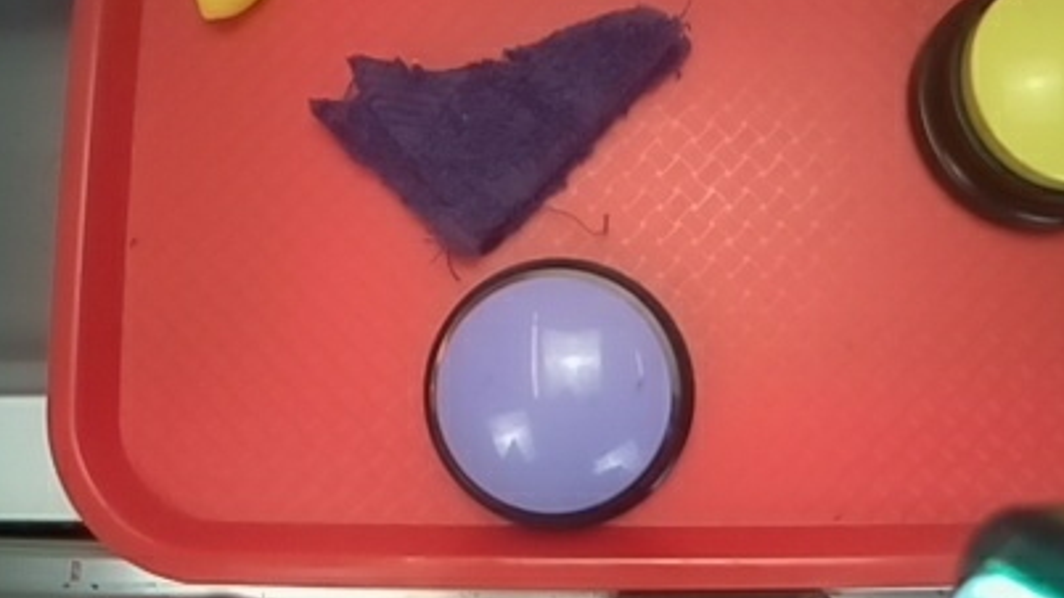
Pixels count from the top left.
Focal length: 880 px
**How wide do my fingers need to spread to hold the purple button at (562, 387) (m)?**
The purple button at (562, 387): about 0.079 metres.

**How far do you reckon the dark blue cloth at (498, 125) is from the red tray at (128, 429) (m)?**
Straight line: 0.160 metres.

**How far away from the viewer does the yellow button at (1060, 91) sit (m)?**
0.265 metres from the camera.

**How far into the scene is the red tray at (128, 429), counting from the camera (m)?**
Somewhere near 0.285 metres.

